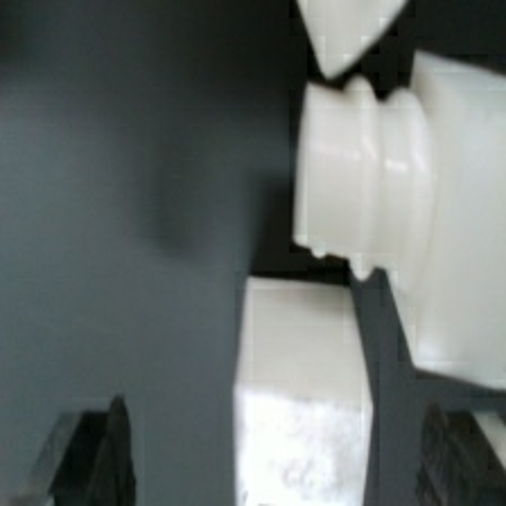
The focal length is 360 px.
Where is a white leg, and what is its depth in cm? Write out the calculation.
Pixel: (306, 396)
Opposite edges: (236, 391), (369, 391)
Apparent span = 369 - 236 = 133 px
True span: about 3.0 cm
Depth = focal length * true span / apparent span = 360 * 3.0 / 133 = 8.1 cm
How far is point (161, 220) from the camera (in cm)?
10.4
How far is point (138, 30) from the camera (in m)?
0.09
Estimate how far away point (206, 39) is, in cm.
9.0
